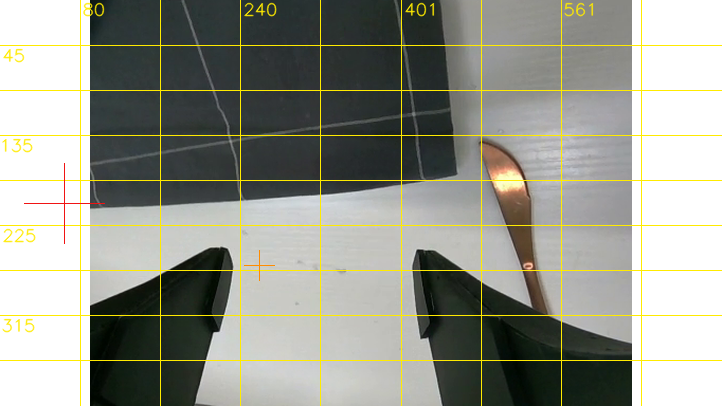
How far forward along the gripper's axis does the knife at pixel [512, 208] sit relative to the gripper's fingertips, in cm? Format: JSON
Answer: {"estimate_cm": 5.0}
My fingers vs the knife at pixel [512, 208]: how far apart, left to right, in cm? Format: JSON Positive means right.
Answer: {"right_cm": 9.3}
